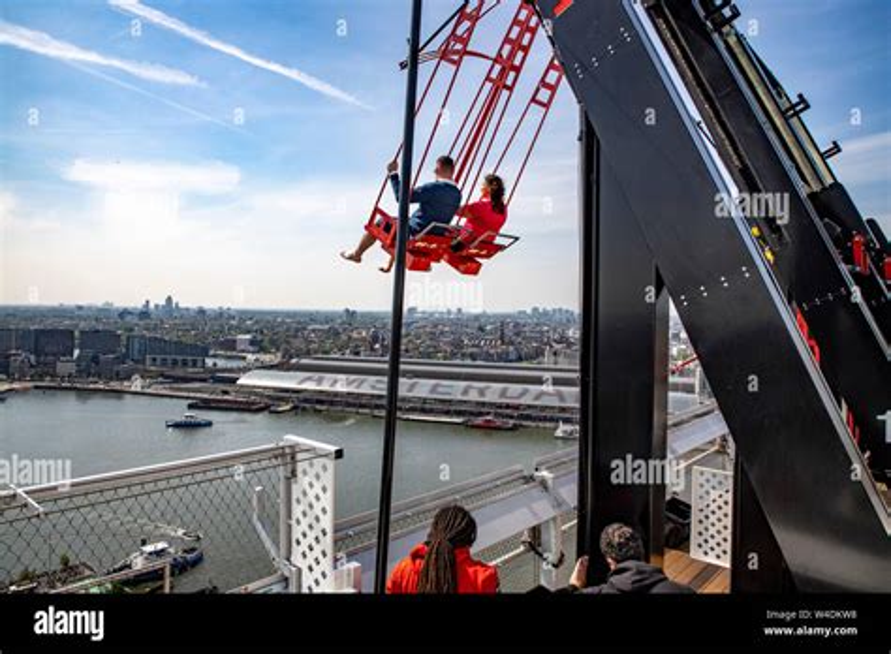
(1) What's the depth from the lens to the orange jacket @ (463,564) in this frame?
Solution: about 2.86 metres
